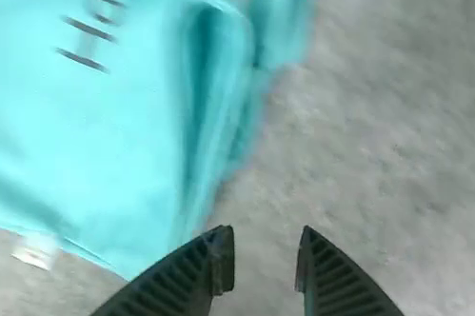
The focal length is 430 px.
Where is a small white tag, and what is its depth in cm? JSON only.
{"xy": [36, 250], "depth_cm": 23.9}
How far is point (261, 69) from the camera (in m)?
0.20
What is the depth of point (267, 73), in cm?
20.1
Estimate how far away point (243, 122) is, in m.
0.21
